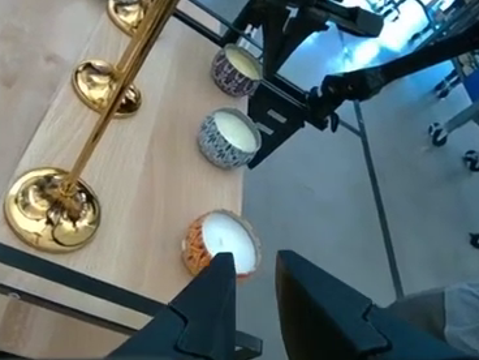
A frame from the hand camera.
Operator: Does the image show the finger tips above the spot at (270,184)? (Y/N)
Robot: N.
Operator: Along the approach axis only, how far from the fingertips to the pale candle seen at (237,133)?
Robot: Looks like 12.9 in.
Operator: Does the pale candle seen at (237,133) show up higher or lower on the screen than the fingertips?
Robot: In the photo, the pale candle seen at (237,133) appears higher than the fingertips.
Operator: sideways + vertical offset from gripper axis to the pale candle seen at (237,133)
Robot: Move the gripper 0.5 in right and 1.4 in down.
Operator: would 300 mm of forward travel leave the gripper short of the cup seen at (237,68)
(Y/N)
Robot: Y
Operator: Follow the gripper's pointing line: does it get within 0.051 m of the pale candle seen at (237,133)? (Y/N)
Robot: Y
